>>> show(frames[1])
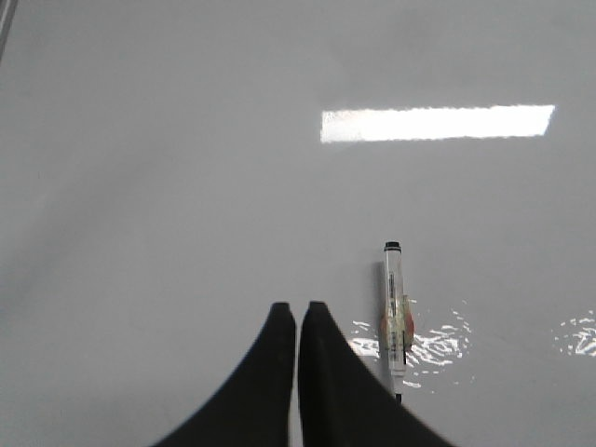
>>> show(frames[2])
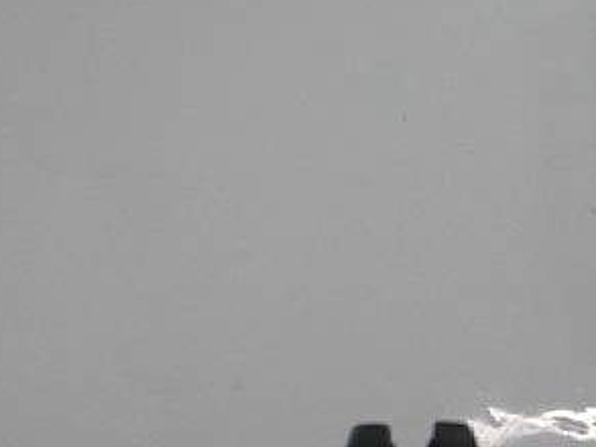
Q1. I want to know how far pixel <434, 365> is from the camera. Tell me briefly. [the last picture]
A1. The camera sees pixel <434, 365> at a depth of 34.2 centimeters.

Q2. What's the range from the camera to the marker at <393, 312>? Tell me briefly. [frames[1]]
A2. The camera is separated from the marker at <393, 312> by 40.2 centimeters.

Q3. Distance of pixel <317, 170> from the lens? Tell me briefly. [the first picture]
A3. Measured from the camera, pixel <317, 170> is 47.3 centimeters away.

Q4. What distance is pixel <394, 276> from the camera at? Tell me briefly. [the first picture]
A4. Seen from the camera, pixel <394, 276> lies at a depth of 41.2 centimeters.

